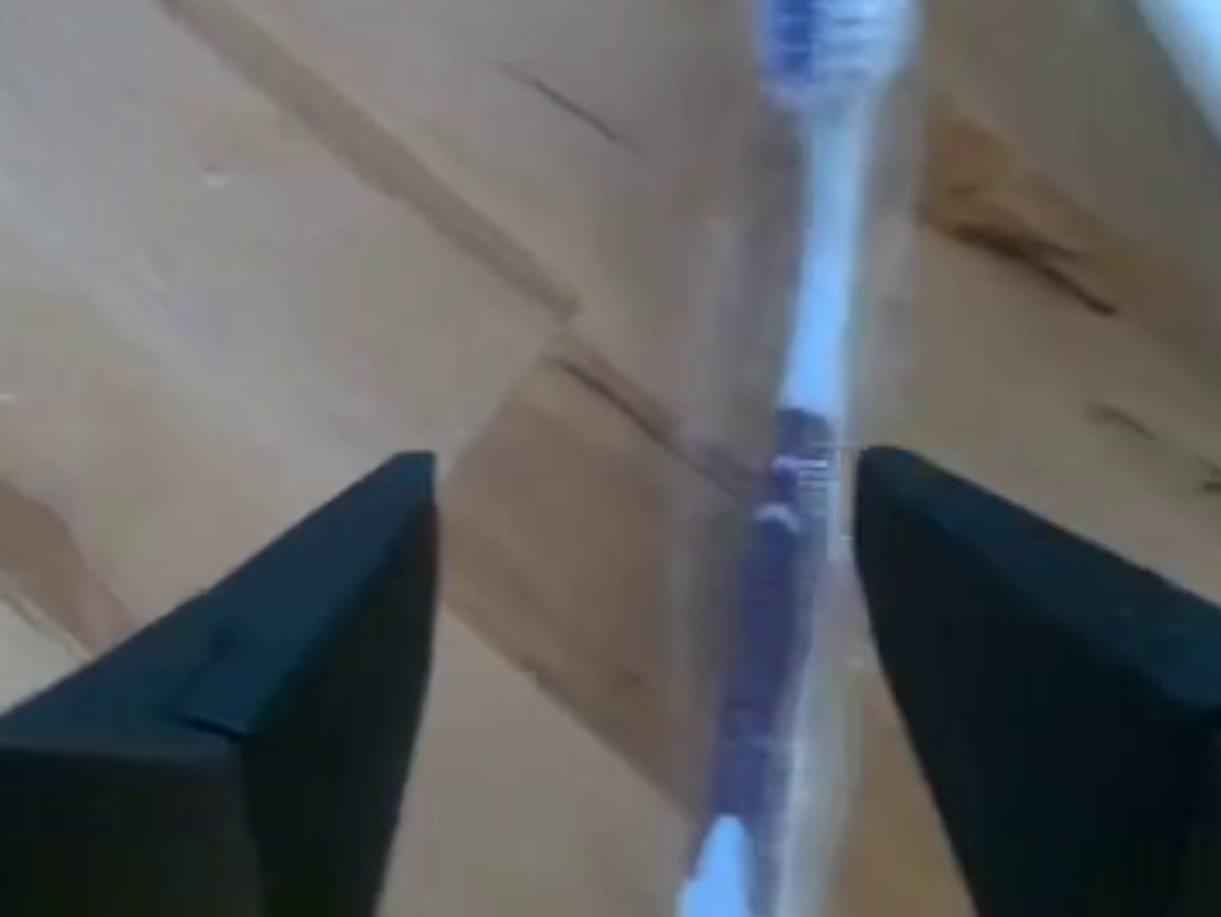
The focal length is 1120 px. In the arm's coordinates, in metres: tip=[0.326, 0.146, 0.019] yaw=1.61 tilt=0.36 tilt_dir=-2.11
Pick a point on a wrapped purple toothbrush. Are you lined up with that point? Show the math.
Wrapped purple toothbrush: pixel (818, 333)
Where the gripper would land: (713, 415)
Gap right in the picture ~ 0.011 m
Gap up in the picture ~ 0.011 m
Picture right, in the arm's axes = (cos(yaw), sin(yaw)) = (cos(1.61), sin(1.61)) = (-0.039, 0.999)
Picture up, in the arm's axes = (-sin(yaw), cos(yaw)) = (-0.999, -0.039)
Move = gap right * picture right + gap up * picture up = 0.011 * (-0.039, 0.999) + 0.011 * (-0.999, -0.039) = (-0.011, 0.011) m
Target = tip + move = (0.326, 0.146) + (-0.011, 0.011) = (0.315, 0.157) m
Distance to move = sqrt((-0.011)**2 + 0.011**2) = 0.016 m
Lined up (within 0.02 m)? 0.016 < 0.02, so yes
